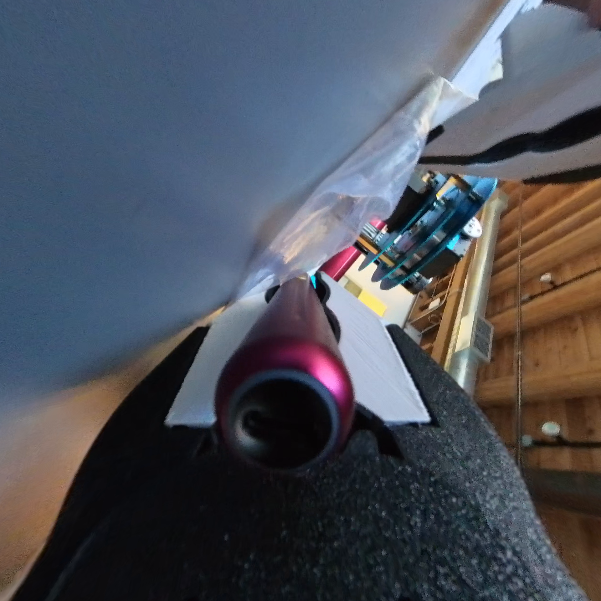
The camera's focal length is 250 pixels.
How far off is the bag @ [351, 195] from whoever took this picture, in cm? approximately 8.6 cm
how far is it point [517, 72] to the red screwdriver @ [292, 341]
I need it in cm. approximately 14.7 cm
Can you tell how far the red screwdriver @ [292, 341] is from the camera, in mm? approximately 50 mm
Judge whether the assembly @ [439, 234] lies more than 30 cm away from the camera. no
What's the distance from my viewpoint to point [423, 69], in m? approximately 0.111 m
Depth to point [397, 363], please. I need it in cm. approximately 7.8 cm
